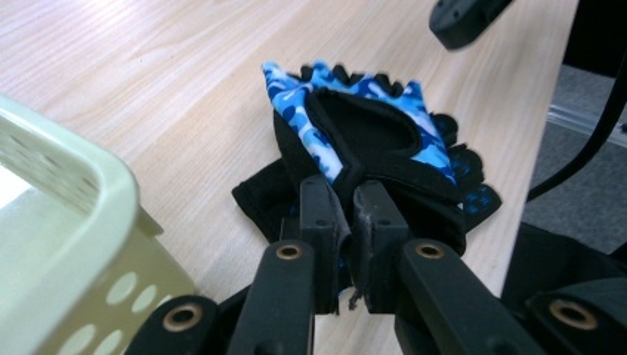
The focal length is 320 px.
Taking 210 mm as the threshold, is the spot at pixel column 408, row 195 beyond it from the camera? no
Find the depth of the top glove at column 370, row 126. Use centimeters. 13.9
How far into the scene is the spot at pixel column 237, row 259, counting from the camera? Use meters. 0.145
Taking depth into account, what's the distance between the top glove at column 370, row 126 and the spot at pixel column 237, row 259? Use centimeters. 8.4
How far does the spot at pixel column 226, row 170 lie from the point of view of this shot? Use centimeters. 17.2
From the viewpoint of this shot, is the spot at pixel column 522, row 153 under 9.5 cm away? no
